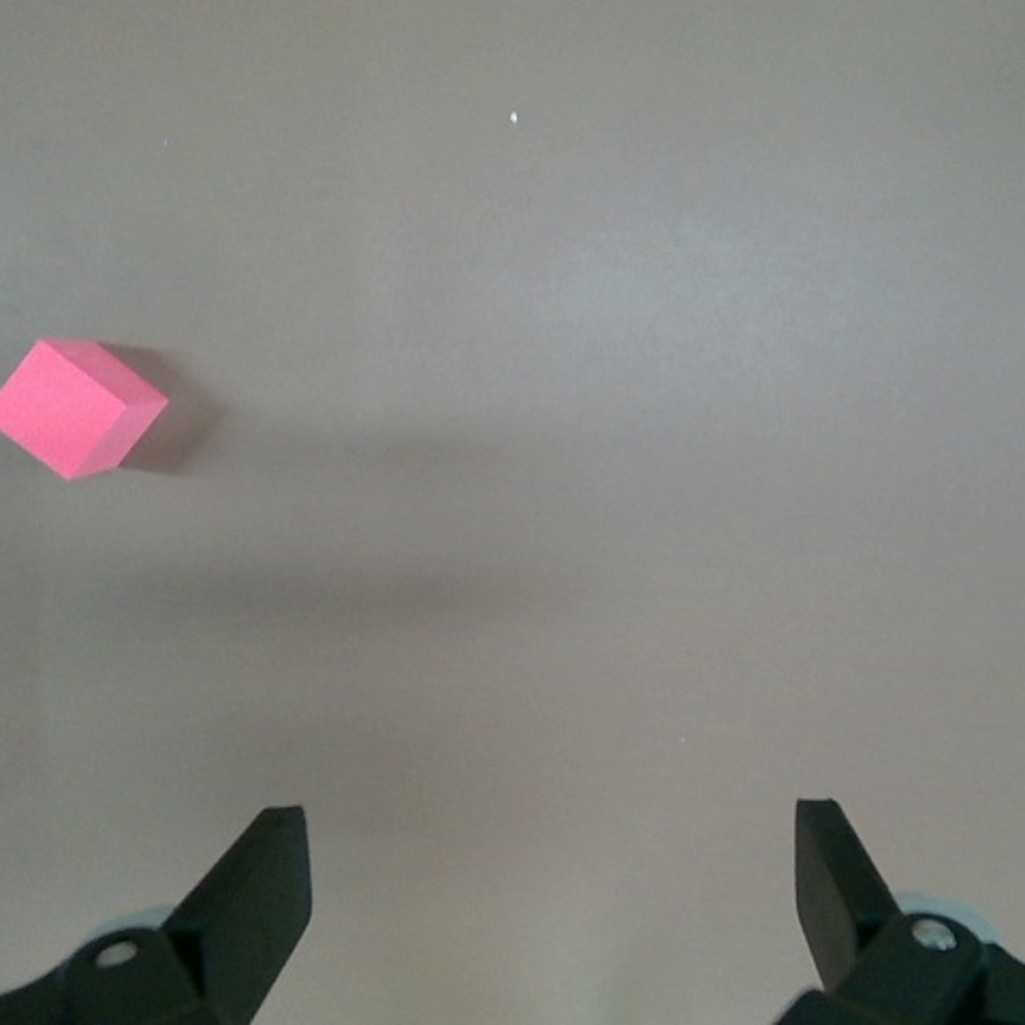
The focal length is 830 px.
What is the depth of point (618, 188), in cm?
55.0
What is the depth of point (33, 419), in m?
0.486
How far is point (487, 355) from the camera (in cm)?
56.2
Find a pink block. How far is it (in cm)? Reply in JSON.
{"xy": [73, 404], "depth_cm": 48.6}
